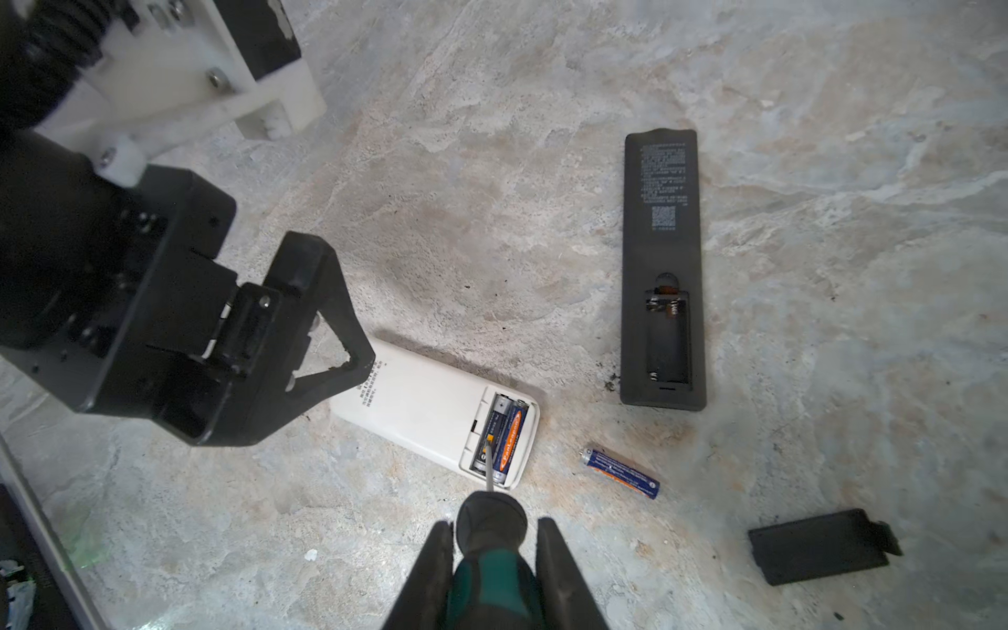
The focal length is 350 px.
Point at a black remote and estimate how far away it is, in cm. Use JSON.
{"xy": [664, 261], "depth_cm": 21.6}
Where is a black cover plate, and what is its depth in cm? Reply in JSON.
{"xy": [818, 546], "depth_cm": 17.4}
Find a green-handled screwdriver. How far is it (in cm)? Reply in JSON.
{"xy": [490, 552], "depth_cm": 7.6}
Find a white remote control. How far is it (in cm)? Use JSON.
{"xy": [426, 402], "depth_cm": 22.1}
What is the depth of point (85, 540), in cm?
27.1
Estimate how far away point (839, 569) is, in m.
0.171
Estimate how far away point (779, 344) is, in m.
0.203
